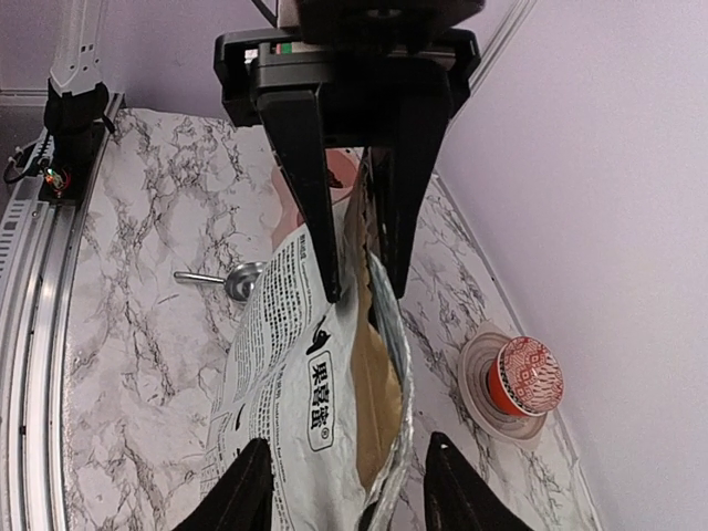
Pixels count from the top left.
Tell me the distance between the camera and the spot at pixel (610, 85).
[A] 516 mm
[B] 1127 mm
A
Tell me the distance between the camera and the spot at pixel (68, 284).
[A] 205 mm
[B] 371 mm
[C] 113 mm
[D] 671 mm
B
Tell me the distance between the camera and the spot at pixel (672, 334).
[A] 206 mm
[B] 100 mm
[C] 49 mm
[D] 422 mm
D
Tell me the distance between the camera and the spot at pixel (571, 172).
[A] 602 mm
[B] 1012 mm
A
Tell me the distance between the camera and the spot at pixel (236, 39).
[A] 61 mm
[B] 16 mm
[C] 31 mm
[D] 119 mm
D
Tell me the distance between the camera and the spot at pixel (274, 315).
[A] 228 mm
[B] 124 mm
A
